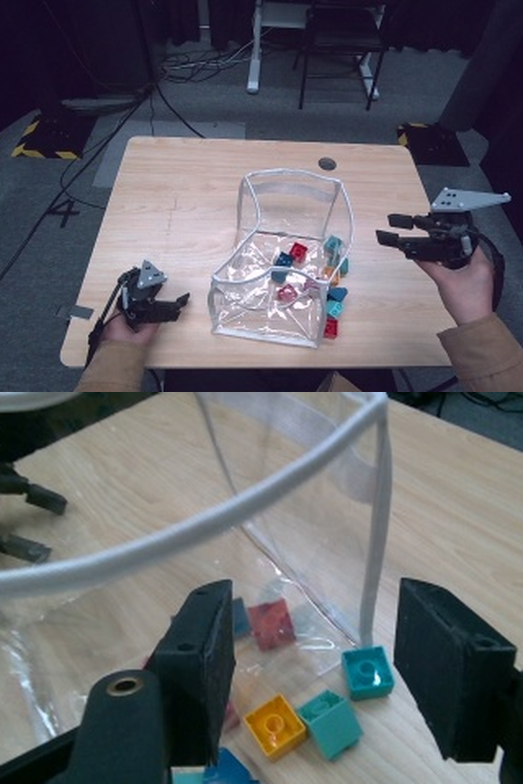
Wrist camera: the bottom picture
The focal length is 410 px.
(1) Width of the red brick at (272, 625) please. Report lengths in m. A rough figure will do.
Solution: About 0.03 metres.
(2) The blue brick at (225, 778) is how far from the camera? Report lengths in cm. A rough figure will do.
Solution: About 25 centimetres.
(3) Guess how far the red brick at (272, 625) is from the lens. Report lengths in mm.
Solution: About 326 millimetres.
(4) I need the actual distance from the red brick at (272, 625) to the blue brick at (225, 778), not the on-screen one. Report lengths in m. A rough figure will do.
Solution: About 0.12 metres.
